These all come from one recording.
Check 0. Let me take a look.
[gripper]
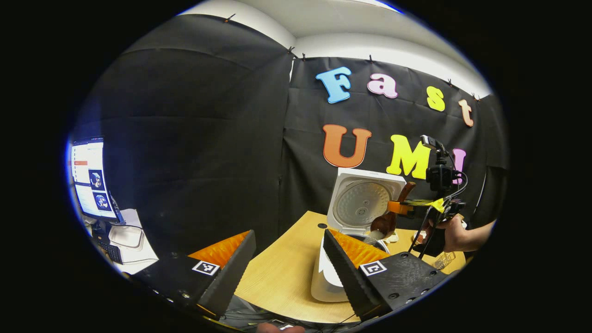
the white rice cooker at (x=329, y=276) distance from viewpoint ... 21.5 cm
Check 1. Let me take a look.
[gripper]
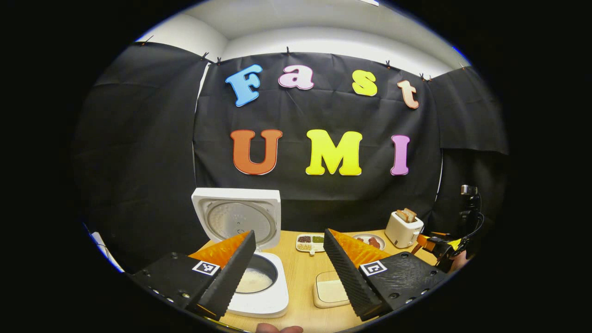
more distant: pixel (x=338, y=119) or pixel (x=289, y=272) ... pixel (x=338, y=119)
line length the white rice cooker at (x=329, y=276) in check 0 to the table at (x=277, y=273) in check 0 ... 22.9 cm
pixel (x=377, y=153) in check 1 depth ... 78.4 cm
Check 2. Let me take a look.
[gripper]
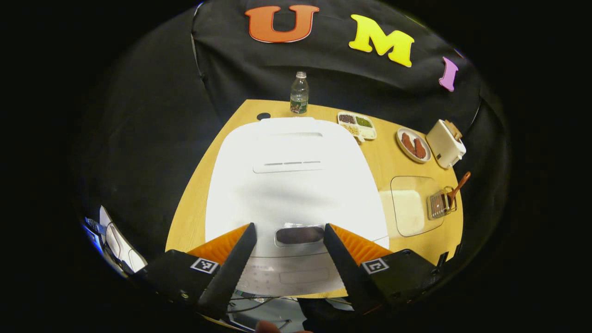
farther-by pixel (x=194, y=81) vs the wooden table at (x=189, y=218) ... 18.4 cm
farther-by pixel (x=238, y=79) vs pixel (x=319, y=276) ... 44.2 cm
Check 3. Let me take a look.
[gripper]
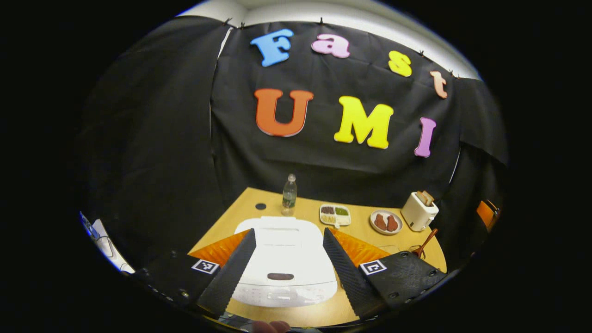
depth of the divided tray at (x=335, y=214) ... 63.7 cm
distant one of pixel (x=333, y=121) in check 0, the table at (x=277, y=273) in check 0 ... pixel (x=333, y=121) in check 0
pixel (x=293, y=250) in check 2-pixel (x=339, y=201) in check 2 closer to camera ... pixel (x=293, y=250) in check 2
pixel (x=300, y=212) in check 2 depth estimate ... 16.9 cm
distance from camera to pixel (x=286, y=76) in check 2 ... 54.9 cm
